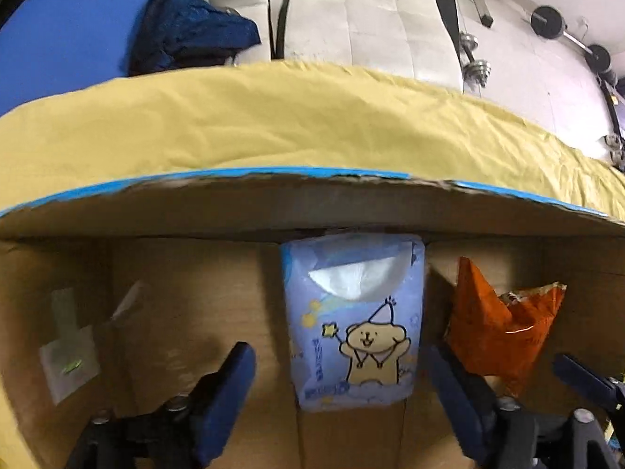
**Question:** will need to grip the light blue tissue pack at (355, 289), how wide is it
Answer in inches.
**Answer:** My estimate is 2.7 inches.

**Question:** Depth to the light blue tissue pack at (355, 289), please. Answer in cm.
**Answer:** 13.8 centimetres or so.

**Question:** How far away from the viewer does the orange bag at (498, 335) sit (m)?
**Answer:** Roughly 0.149 metres.

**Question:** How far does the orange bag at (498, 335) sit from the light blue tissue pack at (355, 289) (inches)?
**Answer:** 3.6 inches

